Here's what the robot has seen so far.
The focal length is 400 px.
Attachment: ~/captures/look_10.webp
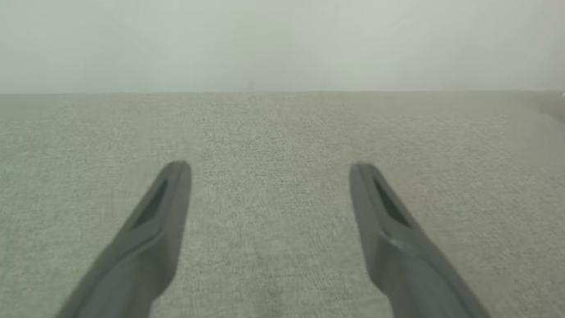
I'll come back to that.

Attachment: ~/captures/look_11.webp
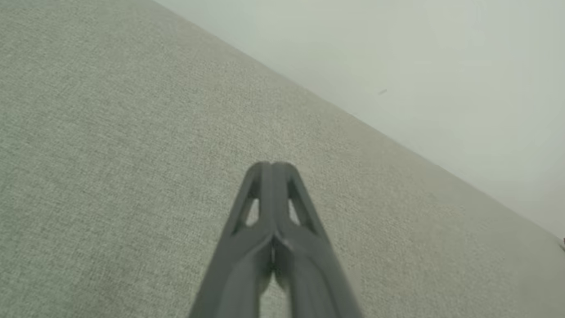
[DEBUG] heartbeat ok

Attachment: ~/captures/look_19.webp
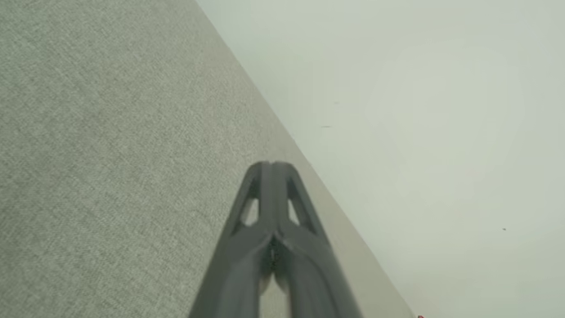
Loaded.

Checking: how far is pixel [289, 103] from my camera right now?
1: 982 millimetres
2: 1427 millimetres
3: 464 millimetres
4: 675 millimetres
4: 675 millimetres
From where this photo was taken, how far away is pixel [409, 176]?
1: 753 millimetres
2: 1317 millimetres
1: 753 millimetres
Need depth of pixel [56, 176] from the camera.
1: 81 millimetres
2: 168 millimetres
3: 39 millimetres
2: 168 millimetres
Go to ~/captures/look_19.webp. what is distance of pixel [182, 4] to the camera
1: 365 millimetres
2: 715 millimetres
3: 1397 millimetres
1: 365 millimetres
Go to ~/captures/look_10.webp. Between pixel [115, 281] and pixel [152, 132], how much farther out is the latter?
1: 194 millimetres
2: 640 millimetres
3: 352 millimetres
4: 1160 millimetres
1: 194 millimetres
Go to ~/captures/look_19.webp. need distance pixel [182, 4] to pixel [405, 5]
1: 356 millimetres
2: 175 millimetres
1: 356 millimetres
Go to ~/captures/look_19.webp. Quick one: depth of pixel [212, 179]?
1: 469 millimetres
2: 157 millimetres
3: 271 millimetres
3: 271 millimetres
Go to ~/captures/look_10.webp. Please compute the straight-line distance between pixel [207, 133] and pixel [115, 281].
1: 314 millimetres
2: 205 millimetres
2: 205 millimetres
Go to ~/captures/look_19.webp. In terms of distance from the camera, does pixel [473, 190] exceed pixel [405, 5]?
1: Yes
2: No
1: Yes
